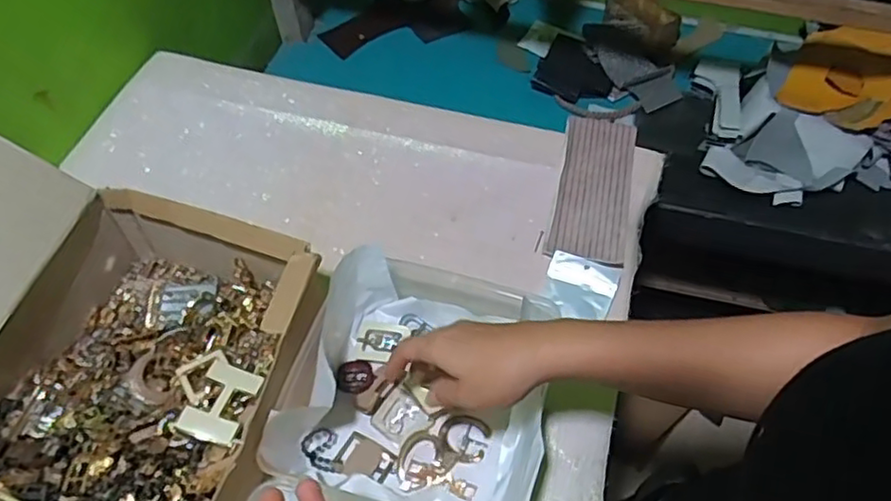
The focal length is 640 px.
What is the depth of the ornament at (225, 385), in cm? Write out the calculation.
Edges: (221, 353), (187, 436)
Real size ≈ 6.7 cm
Size in pixels = √((221 - 187)² + (436 - 353)²) = 90 px
Depth = focal length · real size / size in pixels = 640 · 6.7 / 90 = 47.6 cm
